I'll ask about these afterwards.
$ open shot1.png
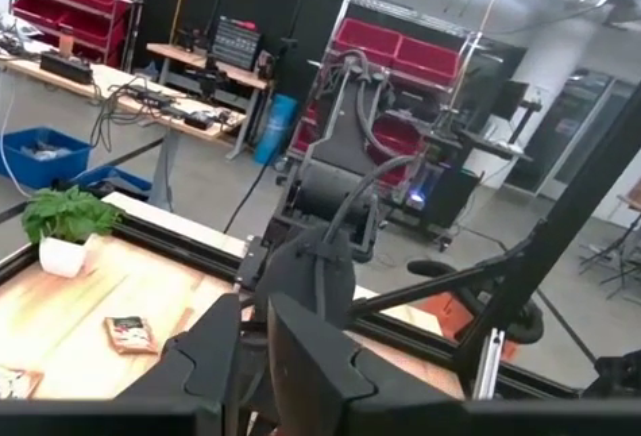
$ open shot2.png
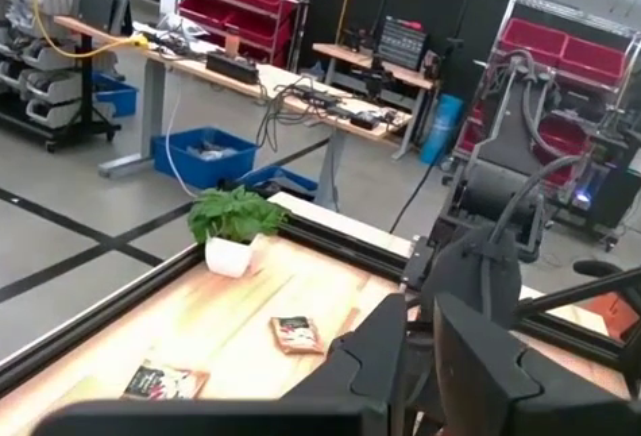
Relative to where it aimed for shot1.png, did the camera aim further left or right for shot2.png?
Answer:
Left
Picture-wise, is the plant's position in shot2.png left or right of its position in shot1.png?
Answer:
Right
